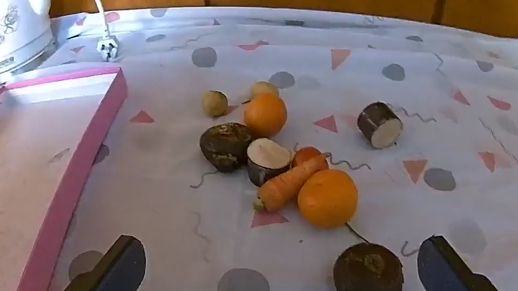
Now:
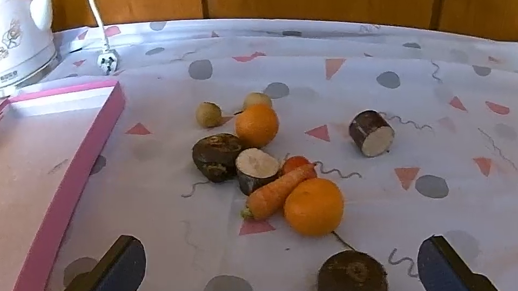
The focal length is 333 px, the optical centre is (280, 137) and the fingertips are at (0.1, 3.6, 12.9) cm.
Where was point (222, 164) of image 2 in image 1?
[233, 154]
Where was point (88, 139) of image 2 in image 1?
[91, 127]
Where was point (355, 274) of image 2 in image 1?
[372, 266]
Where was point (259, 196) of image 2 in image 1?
[271, 187]
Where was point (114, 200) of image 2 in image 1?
[119, 190]
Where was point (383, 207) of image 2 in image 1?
[394, 199]
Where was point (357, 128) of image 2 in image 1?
[367, 119]
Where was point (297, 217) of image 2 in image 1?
[311, 209]
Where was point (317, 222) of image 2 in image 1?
[331, 214]
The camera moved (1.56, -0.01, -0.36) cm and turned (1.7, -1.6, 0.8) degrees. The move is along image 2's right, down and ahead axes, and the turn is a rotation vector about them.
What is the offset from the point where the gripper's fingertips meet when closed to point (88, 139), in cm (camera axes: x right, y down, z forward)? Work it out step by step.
Match in image 1: (91, 127)
Lens distortion: too large to triangulate
Estimated depth: about 26.1 cm
Right of the camera: about -17.0 cm
Down from the camera: about 0.1 cm
Offset = (right, down, depth) - fingertips = (-17.0, 0.1, 26.1) - (0.1, 3.6, 12.9) = (-17.1, -3.5, 13.2) cm
Between the fingers? no
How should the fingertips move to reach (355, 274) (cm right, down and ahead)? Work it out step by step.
Match in image 1: (372, 266)
Lens distortion: too large to triangulate
Estimated depth: about 16.6 cm
Right of the camera: about 4.1 cm
Down from the camera: about 7.4 cm
Offset = (right, down, depth) - fingertips = (4.1, 7.4, 16.6) - (0.1, 3.6, 12.9) = (4.0, 3.8, 3.7) cm
Between the fingers? no
